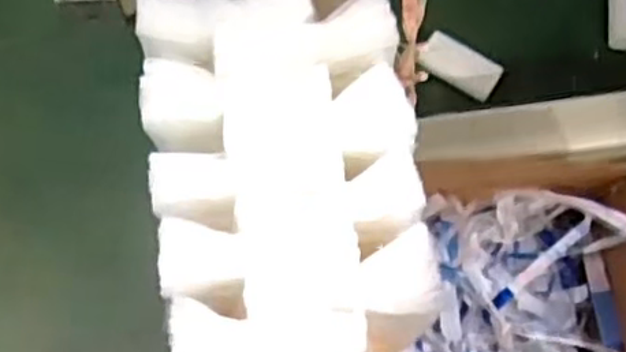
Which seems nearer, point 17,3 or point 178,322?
point 178,322

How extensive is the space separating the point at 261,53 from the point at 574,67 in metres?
1.11

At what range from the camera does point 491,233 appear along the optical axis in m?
1.16

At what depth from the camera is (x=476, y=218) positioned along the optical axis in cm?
115.5

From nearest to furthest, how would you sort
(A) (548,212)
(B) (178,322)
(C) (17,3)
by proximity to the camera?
(B) (178,322), (A) (548,212), (C) (17,3)

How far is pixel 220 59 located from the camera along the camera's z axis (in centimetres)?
57.0

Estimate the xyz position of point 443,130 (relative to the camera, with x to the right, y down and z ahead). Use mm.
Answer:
(190, -67, 1267)

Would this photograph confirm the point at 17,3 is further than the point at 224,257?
Yes

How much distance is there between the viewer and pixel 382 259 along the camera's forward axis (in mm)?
564

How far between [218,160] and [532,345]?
0.73 m

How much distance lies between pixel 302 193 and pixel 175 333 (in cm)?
12.3

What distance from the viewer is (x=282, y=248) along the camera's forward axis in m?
0.56

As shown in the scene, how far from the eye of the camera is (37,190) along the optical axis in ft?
4.64

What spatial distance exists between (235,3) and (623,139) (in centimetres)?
78.2

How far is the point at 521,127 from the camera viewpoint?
4.093 ft

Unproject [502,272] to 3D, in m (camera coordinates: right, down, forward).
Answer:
(0.250, 0.127, 1.149)

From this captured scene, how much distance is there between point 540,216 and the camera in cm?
117.0

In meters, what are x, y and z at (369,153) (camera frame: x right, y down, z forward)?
(0.037, -0.015, 0.566)

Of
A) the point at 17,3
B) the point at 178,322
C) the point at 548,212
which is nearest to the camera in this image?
the point at 178,322

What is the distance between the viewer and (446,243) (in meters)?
1.13

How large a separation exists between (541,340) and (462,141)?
30.3 centimetres

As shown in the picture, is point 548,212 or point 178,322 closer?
point 178,322

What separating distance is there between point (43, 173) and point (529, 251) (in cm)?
78.3
